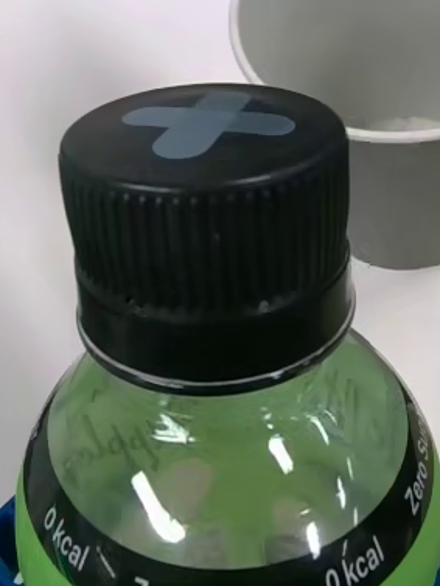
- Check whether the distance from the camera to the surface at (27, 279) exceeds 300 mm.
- yes
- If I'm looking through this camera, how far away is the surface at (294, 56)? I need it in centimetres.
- The surface at (294, 56) sits about 45.7 cm away.
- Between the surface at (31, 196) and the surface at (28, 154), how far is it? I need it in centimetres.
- Approximately 5.8 cm.
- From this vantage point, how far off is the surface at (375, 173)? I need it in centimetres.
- I'd estimate 35.1 cm.
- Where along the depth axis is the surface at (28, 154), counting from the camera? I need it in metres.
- It's roughly 0.682 m from the lens.
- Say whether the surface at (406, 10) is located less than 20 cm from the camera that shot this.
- no
